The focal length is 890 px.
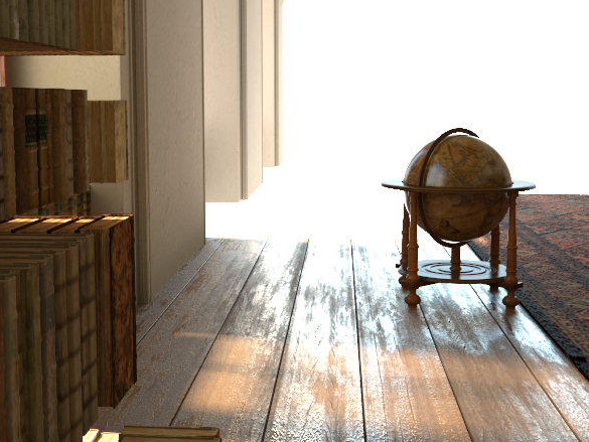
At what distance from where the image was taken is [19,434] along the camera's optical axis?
6.80 ft

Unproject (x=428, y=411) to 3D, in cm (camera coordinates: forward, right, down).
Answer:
(492, 72, 103)

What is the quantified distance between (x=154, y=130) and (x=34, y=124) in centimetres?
554

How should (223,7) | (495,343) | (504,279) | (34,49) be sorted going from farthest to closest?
(223,7), (504,279), (495,343), (34,49)

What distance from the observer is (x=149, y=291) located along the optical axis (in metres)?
7.50

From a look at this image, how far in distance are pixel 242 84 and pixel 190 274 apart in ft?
22.6

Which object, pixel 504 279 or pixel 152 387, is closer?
pixel 152 387

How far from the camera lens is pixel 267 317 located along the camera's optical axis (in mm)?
6965

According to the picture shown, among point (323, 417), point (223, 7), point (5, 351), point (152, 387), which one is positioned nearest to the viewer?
point (5, 351)

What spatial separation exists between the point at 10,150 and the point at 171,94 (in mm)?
6512

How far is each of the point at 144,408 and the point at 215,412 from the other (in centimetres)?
40

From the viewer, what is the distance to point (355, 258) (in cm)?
960

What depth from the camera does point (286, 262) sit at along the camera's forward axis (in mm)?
9342

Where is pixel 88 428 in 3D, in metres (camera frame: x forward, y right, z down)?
(2.65, -0.61, 0.62)

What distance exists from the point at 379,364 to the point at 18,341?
12.8 feet

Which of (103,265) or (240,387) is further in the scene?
(240,387)

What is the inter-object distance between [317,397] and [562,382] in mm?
1494

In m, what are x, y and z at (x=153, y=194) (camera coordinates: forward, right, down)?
(7.62, -1.21, -0.22)

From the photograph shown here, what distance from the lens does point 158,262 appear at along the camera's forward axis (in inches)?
309

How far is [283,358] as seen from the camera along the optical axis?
19.2 feet

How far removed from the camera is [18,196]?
2.05 meters

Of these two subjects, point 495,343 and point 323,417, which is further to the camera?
point 495,343

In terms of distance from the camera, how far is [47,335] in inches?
88.9
